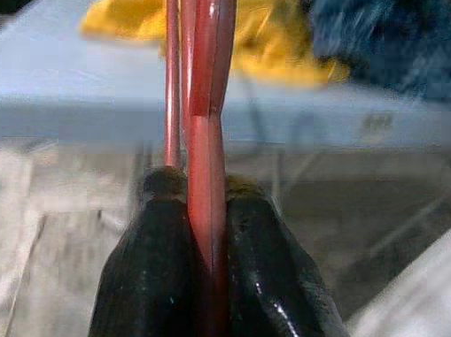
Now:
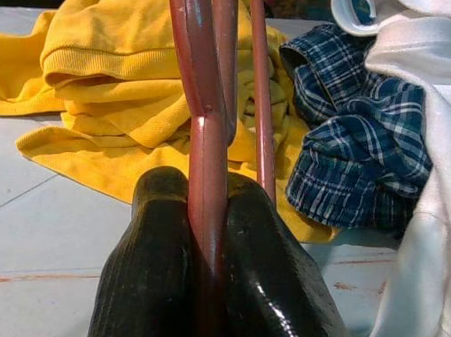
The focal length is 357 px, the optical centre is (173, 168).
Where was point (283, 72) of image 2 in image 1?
[301, 16]
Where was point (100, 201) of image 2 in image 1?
hidden
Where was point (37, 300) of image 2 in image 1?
hidden
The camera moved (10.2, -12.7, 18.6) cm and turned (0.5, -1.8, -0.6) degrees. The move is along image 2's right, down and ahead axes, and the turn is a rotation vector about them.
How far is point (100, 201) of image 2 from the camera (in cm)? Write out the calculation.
In image 1: hidden, so can't triangulate
Depth ~ 20.2 cm
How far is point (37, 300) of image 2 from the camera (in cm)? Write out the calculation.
In image 1: hidden, so can't triangulate
Depth ~ 14.5 cm
